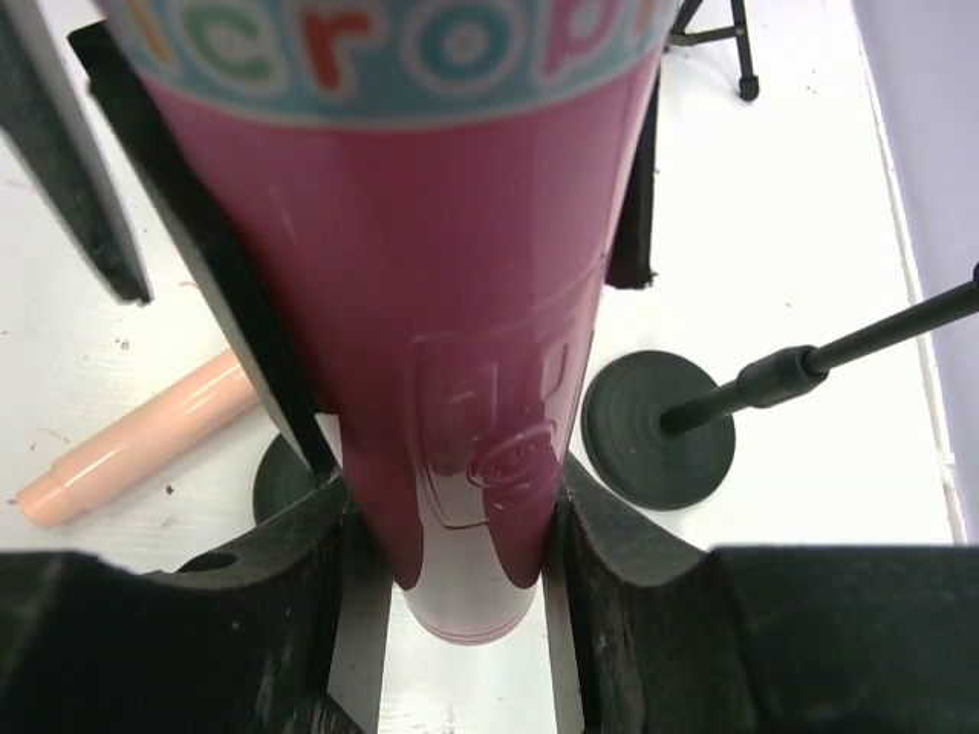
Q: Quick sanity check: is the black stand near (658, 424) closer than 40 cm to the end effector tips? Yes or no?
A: yes
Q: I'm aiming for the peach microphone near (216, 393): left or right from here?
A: left
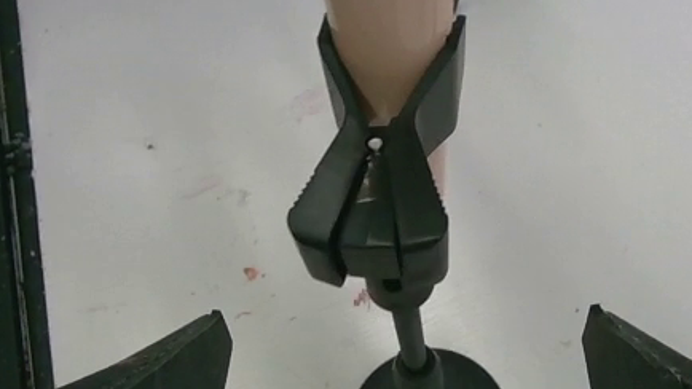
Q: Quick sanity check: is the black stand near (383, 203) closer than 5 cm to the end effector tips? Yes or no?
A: yes
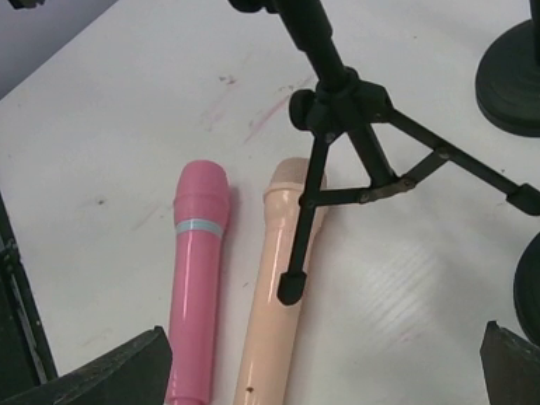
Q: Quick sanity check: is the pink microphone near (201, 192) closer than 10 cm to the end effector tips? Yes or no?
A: no
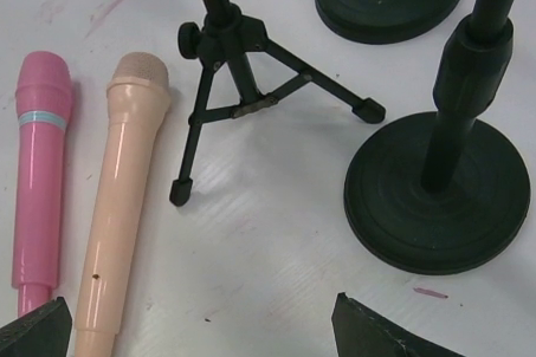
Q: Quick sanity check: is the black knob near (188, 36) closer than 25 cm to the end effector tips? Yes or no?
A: yes
